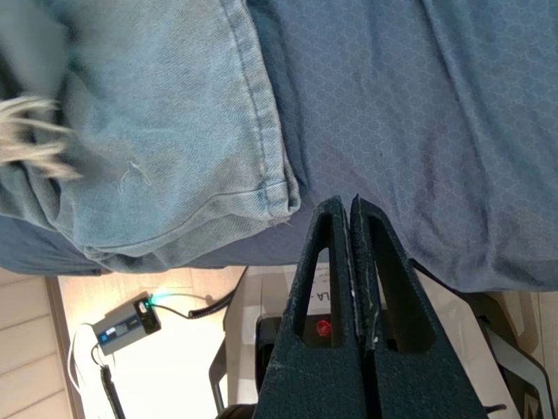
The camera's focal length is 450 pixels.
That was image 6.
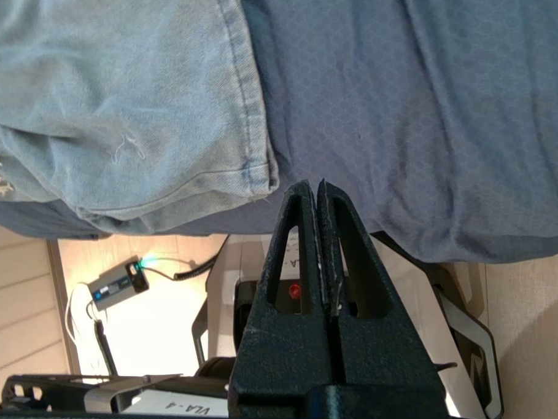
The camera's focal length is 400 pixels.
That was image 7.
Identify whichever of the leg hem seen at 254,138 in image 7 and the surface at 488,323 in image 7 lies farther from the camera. the surface at 488,323 in image 7
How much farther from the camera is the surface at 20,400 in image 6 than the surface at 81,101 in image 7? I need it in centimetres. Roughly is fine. 102 cm
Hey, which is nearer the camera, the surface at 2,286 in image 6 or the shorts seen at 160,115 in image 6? the shorts seen at 160,115 in image 6
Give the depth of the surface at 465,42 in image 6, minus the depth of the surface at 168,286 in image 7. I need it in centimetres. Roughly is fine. -95 cm
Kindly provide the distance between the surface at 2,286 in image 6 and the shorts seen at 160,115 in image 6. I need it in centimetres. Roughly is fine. 133 cm
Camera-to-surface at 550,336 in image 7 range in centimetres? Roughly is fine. 75 cm
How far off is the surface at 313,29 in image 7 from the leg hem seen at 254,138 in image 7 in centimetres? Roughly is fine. 9 cm
